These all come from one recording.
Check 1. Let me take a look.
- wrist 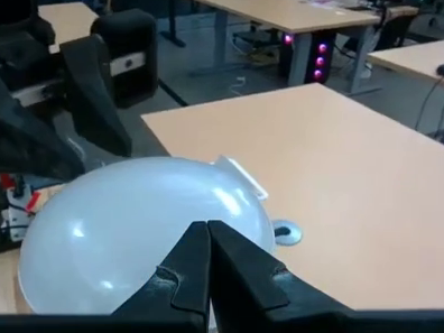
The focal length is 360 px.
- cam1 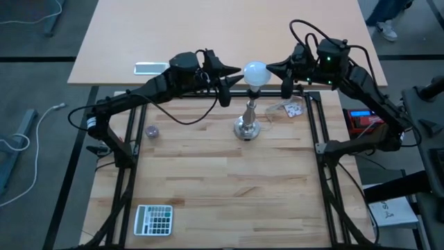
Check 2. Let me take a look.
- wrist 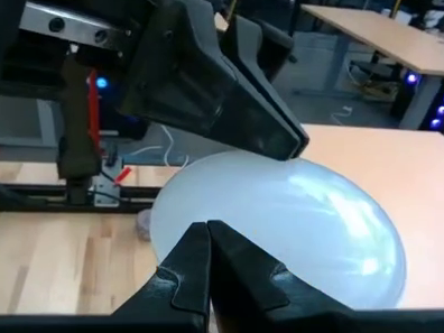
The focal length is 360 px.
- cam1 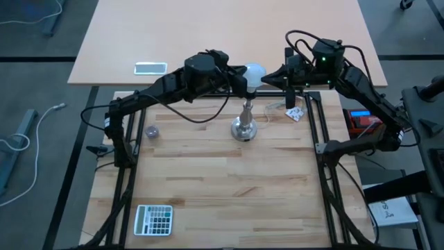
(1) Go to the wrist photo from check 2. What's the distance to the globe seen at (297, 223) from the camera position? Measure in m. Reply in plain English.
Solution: From the look of it, the globe seen at (297, 223) is 0.14 metres from the camera.
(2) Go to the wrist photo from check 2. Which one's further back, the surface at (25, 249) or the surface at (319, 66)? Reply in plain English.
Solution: Between the surface at (319, 66) and the surface at (25, 249), the one that lies farther from the camera is the surface at (319, 66).
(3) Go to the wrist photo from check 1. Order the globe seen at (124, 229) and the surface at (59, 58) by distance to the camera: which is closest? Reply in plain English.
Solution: Between the globe seen at (124, 229) and the surface at (59, 58), the one more in the foreground is the globe seen at (124, 229).
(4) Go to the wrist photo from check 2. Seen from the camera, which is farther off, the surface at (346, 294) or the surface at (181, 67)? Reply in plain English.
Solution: Of the surface at (346, 294) and the surface at (181, 67), the one farther from the camera is the surface at (181, 67).
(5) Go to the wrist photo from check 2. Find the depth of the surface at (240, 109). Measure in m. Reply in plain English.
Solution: The distance between the camera and the surface at (240, 109) comes out to 0.15 metres.
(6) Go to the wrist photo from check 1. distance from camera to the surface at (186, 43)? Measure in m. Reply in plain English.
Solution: In camera coordinates, the surface at (186, 43) has a depth of 4.37 metres.
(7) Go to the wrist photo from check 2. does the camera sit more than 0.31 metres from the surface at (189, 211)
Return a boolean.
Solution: false
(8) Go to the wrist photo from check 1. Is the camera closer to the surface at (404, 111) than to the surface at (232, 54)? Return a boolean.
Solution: true
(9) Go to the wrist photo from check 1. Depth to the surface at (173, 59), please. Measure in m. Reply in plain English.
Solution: The surface at (173, 59) lies at roughly 3.91 metres from the camera.
